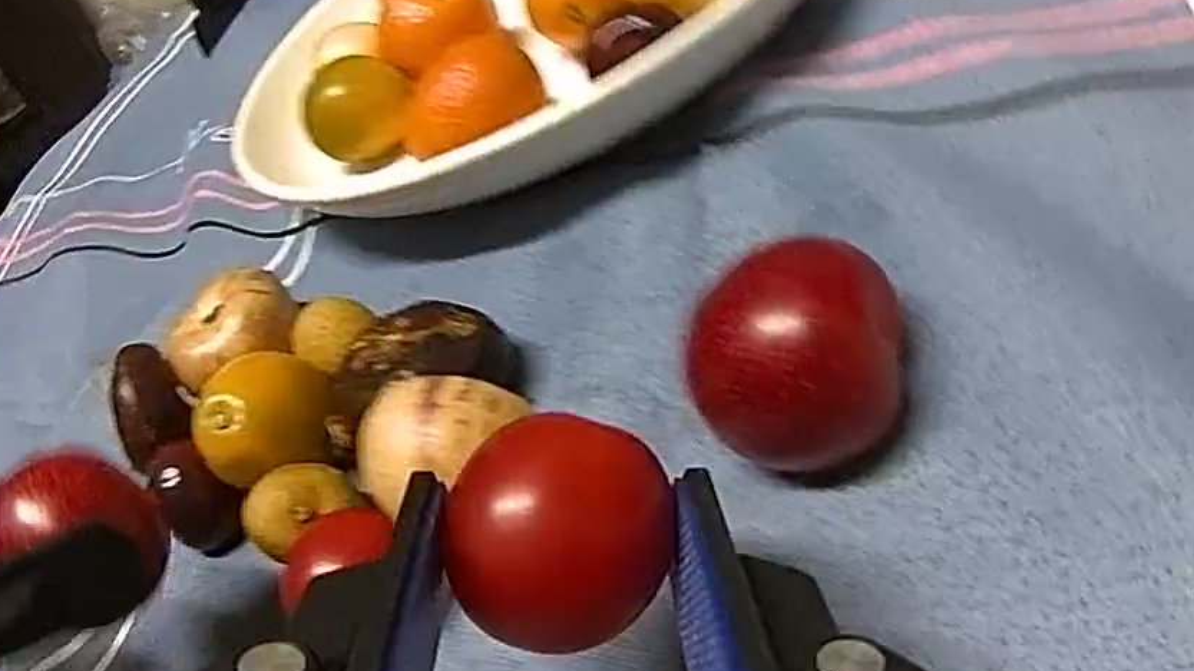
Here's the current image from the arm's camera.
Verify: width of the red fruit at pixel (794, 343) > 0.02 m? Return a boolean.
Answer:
True
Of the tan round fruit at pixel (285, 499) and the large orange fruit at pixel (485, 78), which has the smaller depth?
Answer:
tan round fruit
